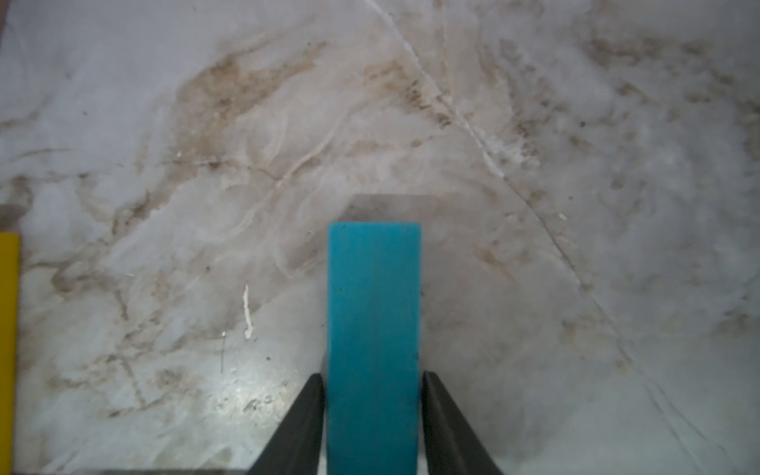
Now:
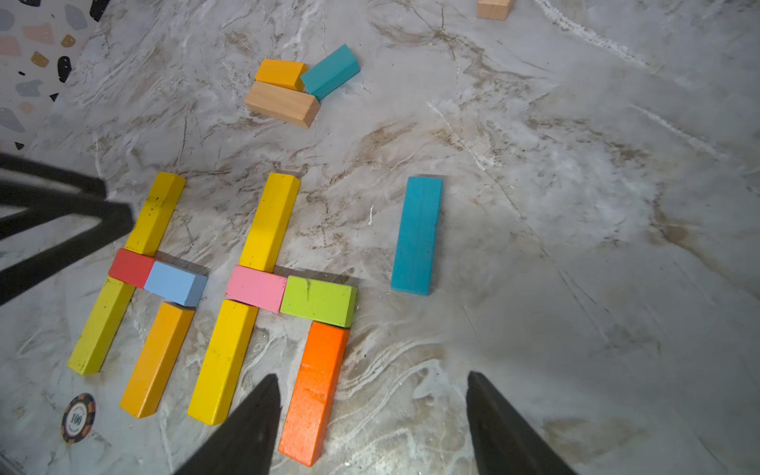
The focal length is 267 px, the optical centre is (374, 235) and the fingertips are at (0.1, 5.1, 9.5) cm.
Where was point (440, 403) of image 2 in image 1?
out of view
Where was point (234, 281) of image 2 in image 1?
out of view
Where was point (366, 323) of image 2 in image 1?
out of view
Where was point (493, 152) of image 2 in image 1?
[519, 130]
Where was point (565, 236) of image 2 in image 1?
[660, 319]
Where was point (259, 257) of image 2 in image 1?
out of view
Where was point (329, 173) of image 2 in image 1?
[105, 202]
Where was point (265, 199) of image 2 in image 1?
out of view
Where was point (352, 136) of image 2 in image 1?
[146, 85]
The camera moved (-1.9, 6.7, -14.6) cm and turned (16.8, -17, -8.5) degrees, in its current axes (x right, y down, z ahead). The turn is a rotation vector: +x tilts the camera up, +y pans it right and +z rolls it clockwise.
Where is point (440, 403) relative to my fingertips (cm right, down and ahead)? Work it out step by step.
Match in image 1: out of view, so can't triangulate
Depth ≈ 18.8 cm
Right of the camera ≈ 4.7 cm
Down from the camera ≈ 11.1 cm
From the fingertips = (right, down, depth) − fingertips = (4.7, 11.1, 18.8) − (0.1, 5.1, 9.5) = (4.6, 6.0, 9.3) cm
Would closing now pinch that exact spot? no
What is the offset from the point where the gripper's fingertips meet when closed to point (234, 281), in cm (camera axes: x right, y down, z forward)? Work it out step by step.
Match in image 1: out of view, so can't triangulate
Depth ≈ 24.2 cm
Right of the camera ≈ -12.7 cm
Down from the camera ≈ 3.9 cm
From the fingertips = (right, down, depth) − fingertips = (-12.7, 3.9, 24.2) − (0.1, 5.1, 9.5) = (-12.8, -1.2, 14.7) cm
Would closing now pinch that exact spot? no
